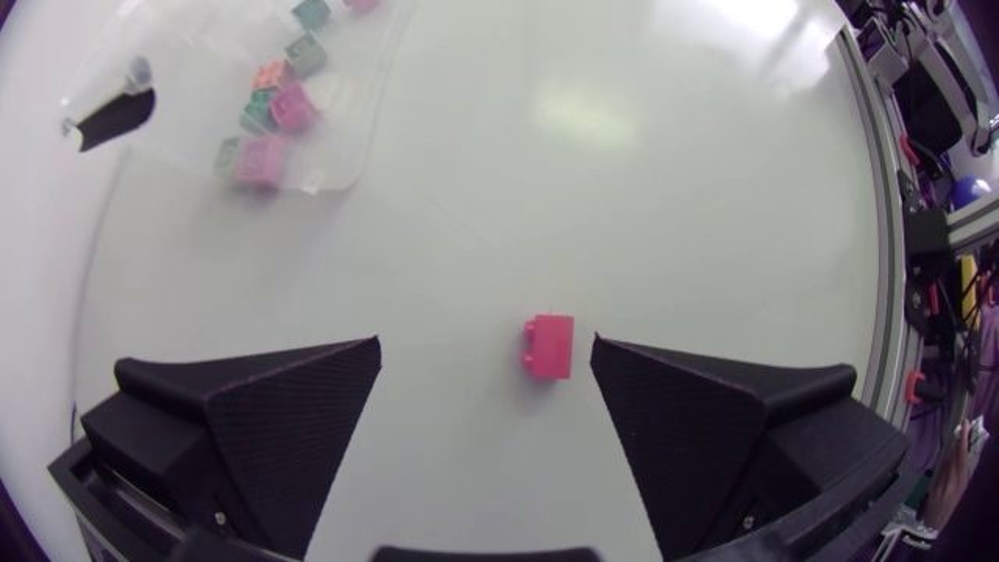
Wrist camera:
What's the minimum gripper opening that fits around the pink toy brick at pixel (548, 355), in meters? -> Best guess: 0.019 m.
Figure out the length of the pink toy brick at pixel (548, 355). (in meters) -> Maybe 0.030 m.
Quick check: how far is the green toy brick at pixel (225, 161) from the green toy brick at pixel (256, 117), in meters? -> approx 0.044 m
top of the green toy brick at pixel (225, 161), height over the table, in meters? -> Its top is 0.026 m up.
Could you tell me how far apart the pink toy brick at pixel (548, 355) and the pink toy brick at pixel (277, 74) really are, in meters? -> Around 0.304 m.
